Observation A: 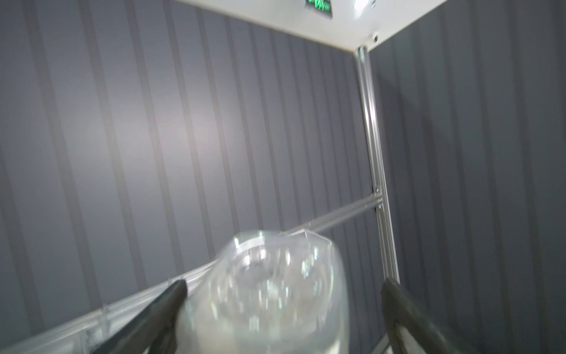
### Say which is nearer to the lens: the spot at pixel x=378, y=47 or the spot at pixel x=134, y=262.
It's the spot at pixel x=134, y=262.

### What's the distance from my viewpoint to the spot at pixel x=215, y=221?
38.1 cm from the camera.

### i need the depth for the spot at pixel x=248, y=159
Somewhere near 43.0 cm.

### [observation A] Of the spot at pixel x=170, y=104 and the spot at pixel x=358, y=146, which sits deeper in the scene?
The spot at pixel x=358, y=146 is more distant.

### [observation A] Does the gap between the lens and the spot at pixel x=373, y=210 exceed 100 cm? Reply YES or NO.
NO

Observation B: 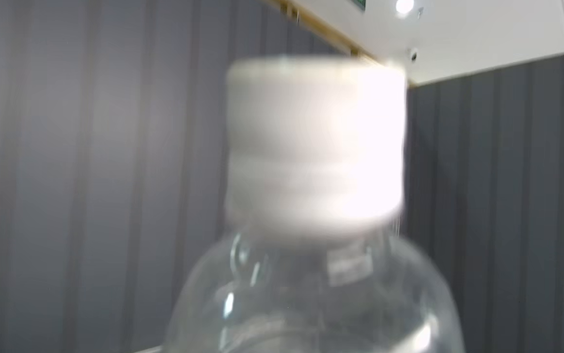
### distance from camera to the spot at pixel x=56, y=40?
I'd say 35.2 cm.

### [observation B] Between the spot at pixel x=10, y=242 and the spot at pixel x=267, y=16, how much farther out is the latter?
Approximately 22.2 cm.

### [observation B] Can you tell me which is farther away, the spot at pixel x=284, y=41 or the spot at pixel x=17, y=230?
Looks like the spot at pixel x=284, y=41.

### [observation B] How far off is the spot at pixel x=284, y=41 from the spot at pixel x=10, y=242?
Roughly 44.7 cm.

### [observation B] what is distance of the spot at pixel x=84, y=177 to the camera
The spot at pixel x=84, y=177 sits about 36.4 cm away.

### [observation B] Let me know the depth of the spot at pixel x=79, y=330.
Close to 35.9 cm.

